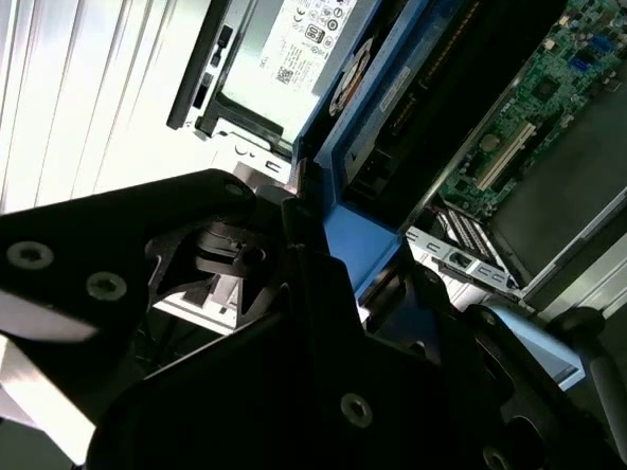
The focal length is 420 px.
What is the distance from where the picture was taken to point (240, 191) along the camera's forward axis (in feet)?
0.365

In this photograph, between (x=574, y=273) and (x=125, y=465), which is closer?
(x=125, y=465)

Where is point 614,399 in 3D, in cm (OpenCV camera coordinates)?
(38.9, 21.3, 53.7)

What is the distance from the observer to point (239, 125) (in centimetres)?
30.5

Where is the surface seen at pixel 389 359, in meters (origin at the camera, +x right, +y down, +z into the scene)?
(0.015, 0.025, 0.085)

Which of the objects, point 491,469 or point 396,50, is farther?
point 396,50

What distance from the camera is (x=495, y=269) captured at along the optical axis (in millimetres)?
359

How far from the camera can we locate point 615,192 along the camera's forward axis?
33.9 centimetres

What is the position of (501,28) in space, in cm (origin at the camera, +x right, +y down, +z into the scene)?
(5.1, -5.6, 11.2)

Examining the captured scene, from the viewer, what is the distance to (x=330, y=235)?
13.1 centimetres

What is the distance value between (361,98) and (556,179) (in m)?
0.355

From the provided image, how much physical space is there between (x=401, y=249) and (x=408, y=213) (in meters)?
0.013

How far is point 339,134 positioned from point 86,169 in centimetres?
45.2

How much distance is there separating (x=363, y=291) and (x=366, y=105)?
2.71 inches

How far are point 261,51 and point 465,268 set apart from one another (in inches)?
9.44

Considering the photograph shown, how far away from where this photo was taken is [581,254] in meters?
0.351

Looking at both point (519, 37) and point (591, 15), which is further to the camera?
point (591, 15)

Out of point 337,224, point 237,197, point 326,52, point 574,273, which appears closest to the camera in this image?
point 237,197

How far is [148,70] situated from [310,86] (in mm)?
240

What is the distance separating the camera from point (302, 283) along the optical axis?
0.285 feet

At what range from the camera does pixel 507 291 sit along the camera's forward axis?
37.4 cm

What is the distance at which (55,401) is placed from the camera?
6.2 cm

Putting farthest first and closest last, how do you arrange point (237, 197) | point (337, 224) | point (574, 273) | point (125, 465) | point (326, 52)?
point (574, 273) → point (326, 52) → point (337, 224) → point (237, 197) → point (125, 465)
